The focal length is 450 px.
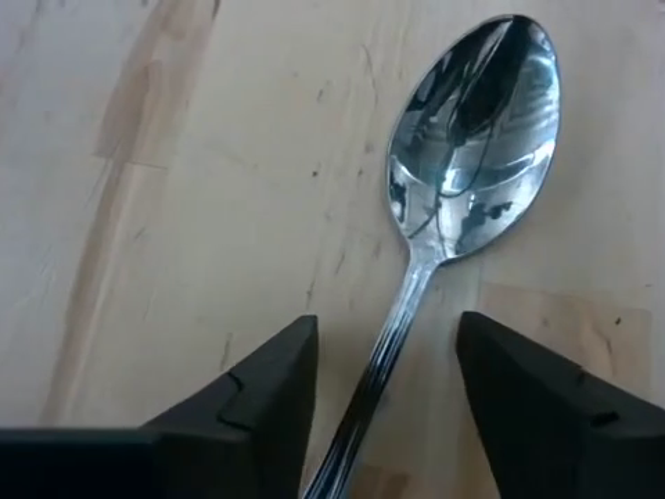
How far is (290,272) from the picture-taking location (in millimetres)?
114

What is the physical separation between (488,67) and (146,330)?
104 mm

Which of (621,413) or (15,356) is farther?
(15,356)

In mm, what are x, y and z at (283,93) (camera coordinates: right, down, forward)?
(-14, -43, 126)

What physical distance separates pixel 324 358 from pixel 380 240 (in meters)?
0.032

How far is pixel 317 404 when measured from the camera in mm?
106

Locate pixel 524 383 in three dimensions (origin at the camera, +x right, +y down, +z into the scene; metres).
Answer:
(0.032, 0.022, 0.073)

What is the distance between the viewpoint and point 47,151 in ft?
0.414

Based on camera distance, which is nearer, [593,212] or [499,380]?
[499,380]

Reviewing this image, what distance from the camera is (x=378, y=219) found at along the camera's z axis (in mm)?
115

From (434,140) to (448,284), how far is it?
3.5 cm

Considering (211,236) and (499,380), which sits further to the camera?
(211,236)

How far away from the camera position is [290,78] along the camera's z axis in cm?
12.7

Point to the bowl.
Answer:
(474, 132)

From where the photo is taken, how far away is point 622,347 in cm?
10.4

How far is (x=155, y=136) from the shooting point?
12.5 centimetres

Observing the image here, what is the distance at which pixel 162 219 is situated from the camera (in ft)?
0.391

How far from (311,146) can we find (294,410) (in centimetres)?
7.1
